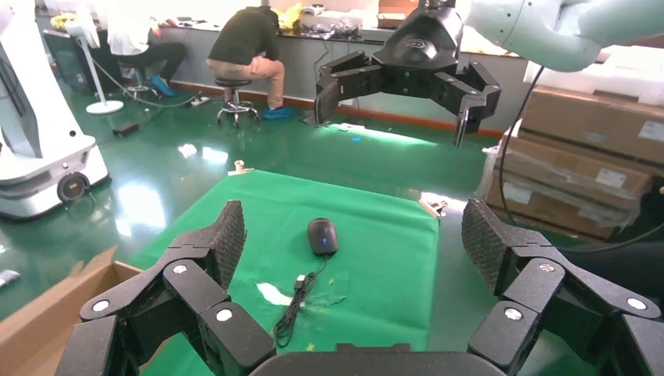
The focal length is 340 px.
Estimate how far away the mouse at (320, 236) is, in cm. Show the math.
Actual size ≈ 6.5 cm
Opposite edges: (308, 239), (337, 234)
Apparent size = √((337 - 308)² + (239 - 234)²) = 29 px
Distance from the camera = focal length × actual size / apparent size = 340 × 6.5 / 29 = 76.2 cm
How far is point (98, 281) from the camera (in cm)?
63.1
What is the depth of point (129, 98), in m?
4.59
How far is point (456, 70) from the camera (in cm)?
33.9
